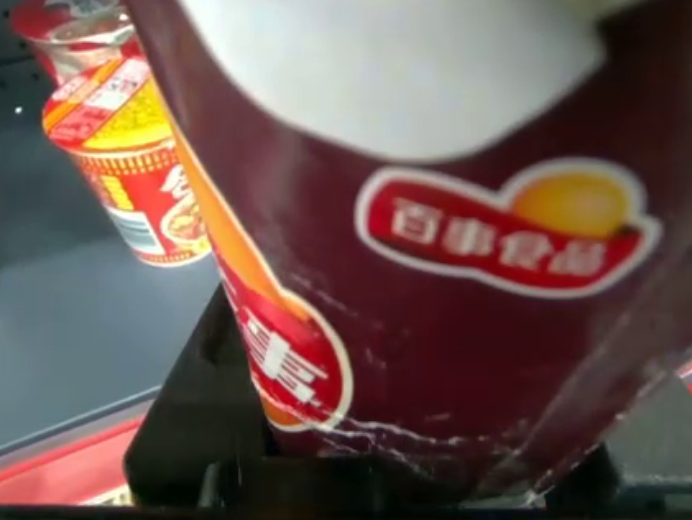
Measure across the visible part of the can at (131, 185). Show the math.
Real size ≈ 12.1 cm
Edges: (85, 71), (164, 265)
Size in pixels = √((164 - 85)² + (265 - 71)²) = 209 px
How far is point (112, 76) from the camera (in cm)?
31.0
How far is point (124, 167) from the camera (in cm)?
27.4
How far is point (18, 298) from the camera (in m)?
0.331
